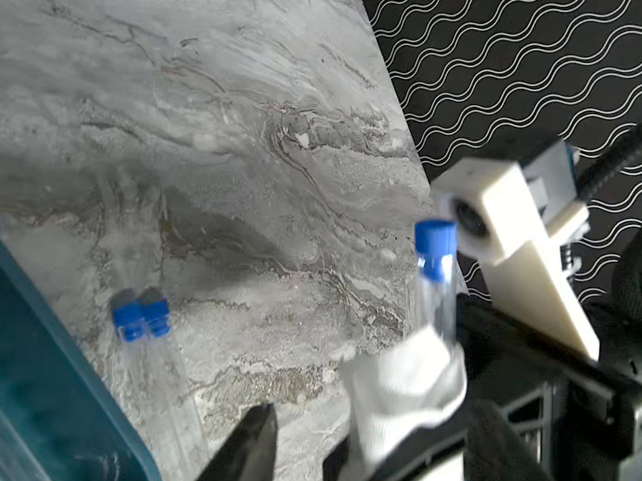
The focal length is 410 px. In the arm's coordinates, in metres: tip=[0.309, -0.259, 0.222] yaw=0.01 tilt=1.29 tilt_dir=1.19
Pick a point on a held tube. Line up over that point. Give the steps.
Held tube: pixel (436, 277)
Spot straight below the gripper: (28, 473)
Offset right in the picture ~ 0.042 m
Offset up in the picture ~ 0.053 m
Picture right, in the arm's axes = (cos(yaw), sin(yaw)) = (cos(0.01), sin(0.01)) = (1.000, 0.010)
Picture up, in the arm's axes = (-sin(yaw), cos(yaw)) = (-0.010, 1.000)
Move = offset right * picture right + offset up * picture up = 0.042 * (1.000, 0.010) + 0.053 * (-0.010, 1.000) = (0.041, 0.053) m
Goal = tip + move = (0.309, -0.259) + (0.041, 0.053) = (0.350, -0.206) m
Length of the move = sqrt(0.041**2 + 0.053**2) = 0.067 m
Lined up to begin with (within 0.02 m)? 0.067 >= 0.02, so no
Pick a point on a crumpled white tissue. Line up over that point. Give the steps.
Crumpled white tissue: pixel (402, 396)
Spot straight below the gripper: (28, 473)
Offset right in the picture ~ 0.042 m
Offset up in the picture ~ 0.016 m
Picture right, in the arm's axes = (cos(yaw), sin(yaw)) = (cos(0.01), sin(0.01)) = (1.000, 0.010)
Picture up, in the arm's axes = (-sin(yaw), cos(yaw)) = (-0.010, 1.000)
Move = offset right * picture right + offset up * picture up = 0.042 * (1.000, 0.010) + 0.016 * (-0.010, 1.000) = (0.042, 0.016) m
Goal = tip + move = (0.309, -0.259) + (0.042, 0.016) = (0.351, -0.243) m
Length of the move = sqrt(0.042**2 + 0.016**2) = 0.045 m
Lined up to begin with (within 0.02 m)? 0.045 >= 0.02, so no
